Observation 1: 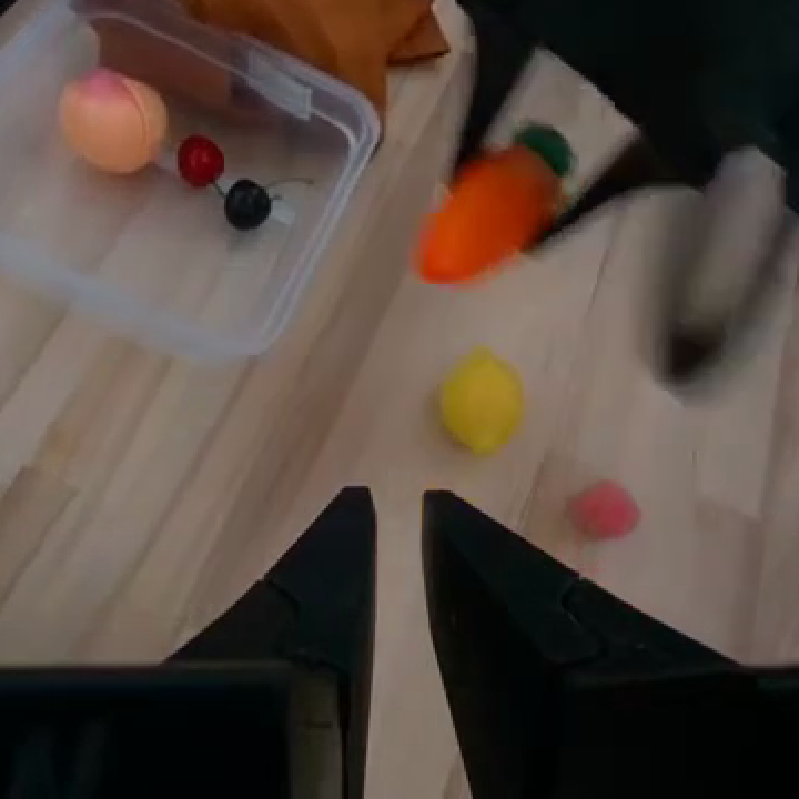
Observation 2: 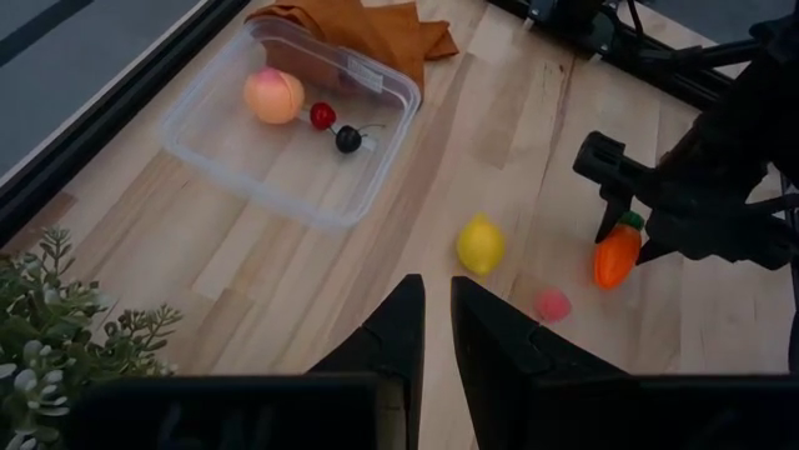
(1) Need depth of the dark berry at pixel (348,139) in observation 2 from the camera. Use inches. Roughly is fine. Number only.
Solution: 15
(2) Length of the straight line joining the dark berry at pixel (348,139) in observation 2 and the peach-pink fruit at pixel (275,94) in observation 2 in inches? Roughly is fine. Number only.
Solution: 3
